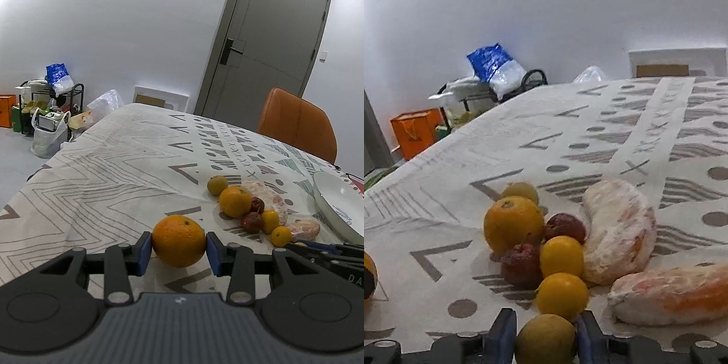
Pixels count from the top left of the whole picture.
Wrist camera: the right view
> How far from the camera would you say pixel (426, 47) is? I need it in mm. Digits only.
2260
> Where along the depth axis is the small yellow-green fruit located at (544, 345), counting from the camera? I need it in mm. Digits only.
134
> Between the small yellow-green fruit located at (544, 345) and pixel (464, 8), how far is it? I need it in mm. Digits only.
2181
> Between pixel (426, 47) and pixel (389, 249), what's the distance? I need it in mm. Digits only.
2282
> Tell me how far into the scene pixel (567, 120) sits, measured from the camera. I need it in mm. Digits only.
420
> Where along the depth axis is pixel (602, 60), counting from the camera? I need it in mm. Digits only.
1779
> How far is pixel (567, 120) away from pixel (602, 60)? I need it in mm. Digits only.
1478
